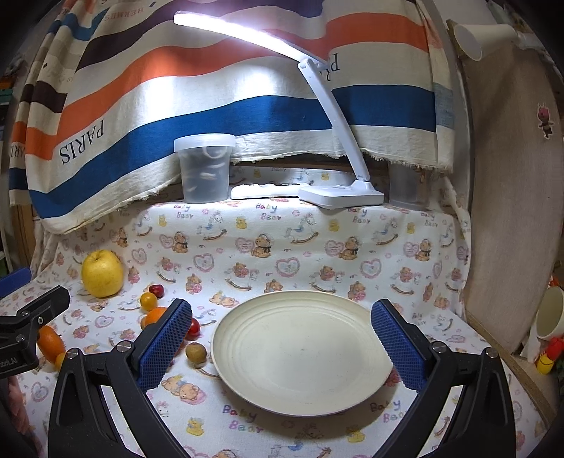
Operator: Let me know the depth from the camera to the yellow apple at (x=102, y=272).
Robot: 25.6 centimetres.
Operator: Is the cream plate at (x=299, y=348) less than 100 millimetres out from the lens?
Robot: No.
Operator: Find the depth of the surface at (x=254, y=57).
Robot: 26.8 centimetres.
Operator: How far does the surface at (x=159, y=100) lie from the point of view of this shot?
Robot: 25.2 centimetres.
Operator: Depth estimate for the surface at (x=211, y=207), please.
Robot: 30.6 centimetres.
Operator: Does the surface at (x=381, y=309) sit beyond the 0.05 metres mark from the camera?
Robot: Yes.
